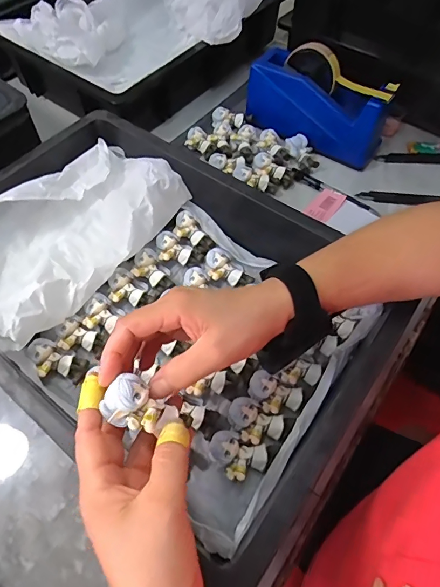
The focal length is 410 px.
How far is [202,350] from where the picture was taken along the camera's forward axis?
27.5 centimetres

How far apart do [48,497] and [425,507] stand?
11.85 inches

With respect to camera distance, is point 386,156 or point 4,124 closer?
point 4,124

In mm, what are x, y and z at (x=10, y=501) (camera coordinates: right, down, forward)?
(-186, 183, 364)

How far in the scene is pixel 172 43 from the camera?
0.704 metres

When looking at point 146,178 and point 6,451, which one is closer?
point 6,451

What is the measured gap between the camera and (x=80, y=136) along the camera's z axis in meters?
0.507

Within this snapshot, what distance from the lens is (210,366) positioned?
275mm

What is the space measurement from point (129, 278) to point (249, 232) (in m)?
0.156

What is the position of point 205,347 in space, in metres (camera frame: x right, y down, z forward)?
(-0.010, 0.036, 0.275)

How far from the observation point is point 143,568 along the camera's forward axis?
0.213 metres

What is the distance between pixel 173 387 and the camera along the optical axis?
280 millimetres

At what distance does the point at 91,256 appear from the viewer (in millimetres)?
463

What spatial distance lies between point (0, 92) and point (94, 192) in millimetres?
165

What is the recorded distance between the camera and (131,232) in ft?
1.485

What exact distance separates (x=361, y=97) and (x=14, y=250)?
1.513 ft

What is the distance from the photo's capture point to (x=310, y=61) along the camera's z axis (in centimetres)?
52.2

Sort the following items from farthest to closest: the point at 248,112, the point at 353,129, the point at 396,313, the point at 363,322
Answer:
the point at 248,112 → the point at 353,129 → the point at 363,322 → the point at 396,313

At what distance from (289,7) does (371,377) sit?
0.589 m

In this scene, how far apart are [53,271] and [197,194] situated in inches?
7.50

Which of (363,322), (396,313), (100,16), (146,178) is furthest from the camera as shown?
(100,16)

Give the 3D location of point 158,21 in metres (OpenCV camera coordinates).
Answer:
(-0.116, -0.512, 0.738)
